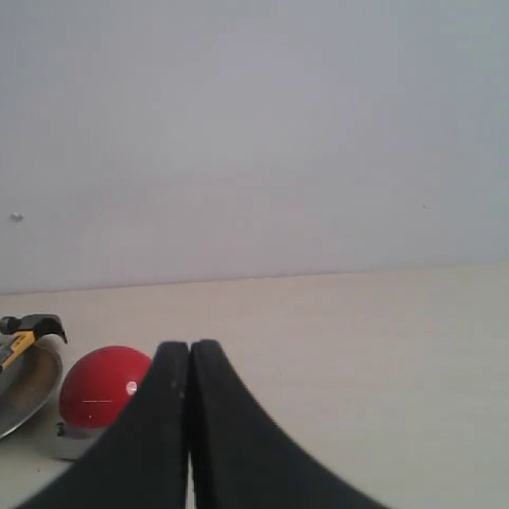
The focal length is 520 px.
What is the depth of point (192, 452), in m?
0.104
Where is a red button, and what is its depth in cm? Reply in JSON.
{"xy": [102, 385], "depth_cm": 44.5}
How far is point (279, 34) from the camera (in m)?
0.613
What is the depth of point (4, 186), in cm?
77.2
